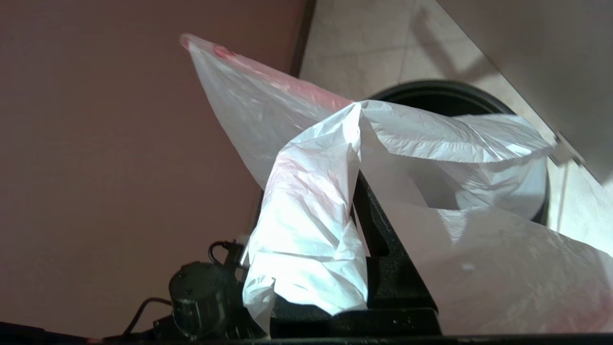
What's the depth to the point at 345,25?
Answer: 76.5 cm
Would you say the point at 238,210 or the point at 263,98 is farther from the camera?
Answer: The point at 238,210
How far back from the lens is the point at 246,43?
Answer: 71.2 cm
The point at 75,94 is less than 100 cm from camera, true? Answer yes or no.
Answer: Yes
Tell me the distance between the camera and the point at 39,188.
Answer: 46.7 cm
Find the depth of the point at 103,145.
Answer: 52.2 cm
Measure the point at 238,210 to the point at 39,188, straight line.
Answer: 37.9 cm
